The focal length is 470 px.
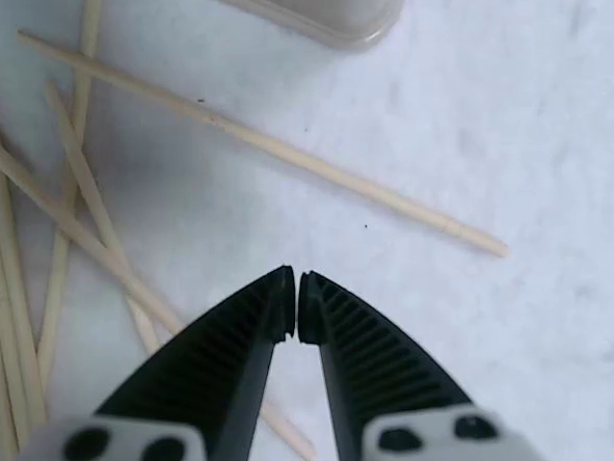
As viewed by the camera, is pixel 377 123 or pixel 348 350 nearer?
pixel 348 350

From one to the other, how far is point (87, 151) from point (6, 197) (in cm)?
3.6

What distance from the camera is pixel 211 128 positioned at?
17.6 centimetres

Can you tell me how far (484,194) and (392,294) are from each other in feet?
0.17

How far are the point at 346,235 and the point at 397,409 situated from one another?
9.8 centimetres

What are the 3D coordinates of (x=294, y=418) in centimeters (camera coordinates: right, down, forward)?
(-0.5, 7.4, 18.5)

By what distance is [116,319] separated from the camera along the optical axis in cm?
18.7

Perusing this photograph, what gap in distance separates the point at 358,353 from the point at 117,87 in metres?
0.14

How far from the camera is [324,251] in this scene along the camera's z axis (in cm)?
17.7

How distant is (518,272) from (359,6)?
0.11m

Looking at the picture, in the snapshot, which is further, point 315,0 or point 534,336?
point 534,336

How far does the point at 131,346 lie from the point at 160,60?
109 millimetres

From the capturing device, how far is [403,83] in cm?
16.9

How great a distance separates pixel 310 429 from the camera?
7.26 inches

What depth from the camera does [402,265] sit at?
17.5cm

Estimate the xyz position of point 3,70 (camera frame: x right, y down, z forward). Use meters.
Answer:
(-0.115, -0.061, 0.181)

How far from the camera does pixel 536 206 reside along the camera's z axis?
6.64 inches

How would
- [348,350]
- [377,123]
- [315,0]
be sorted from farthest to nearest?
[377,123]
[315,0]
[348,350]

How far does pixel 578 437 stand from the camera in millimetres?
175

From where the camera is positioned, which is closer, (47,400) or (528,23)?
(528,23)

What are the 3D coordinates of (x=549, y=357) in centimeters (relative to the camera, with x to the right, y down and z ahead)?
(9.1, 4.8, 17.3)

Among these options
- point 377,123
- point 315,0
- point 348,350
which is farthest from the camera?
point 377,123

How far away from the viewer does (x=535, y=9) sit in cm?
16.2
